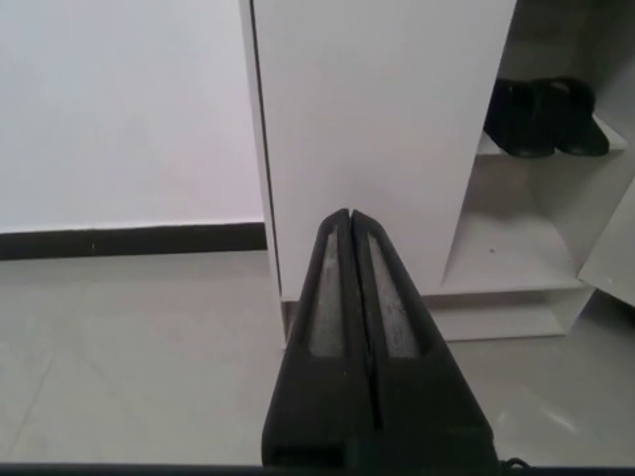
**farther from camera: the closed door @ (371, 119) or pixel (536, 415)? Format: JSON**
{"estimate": "pixel (536, 415)"}

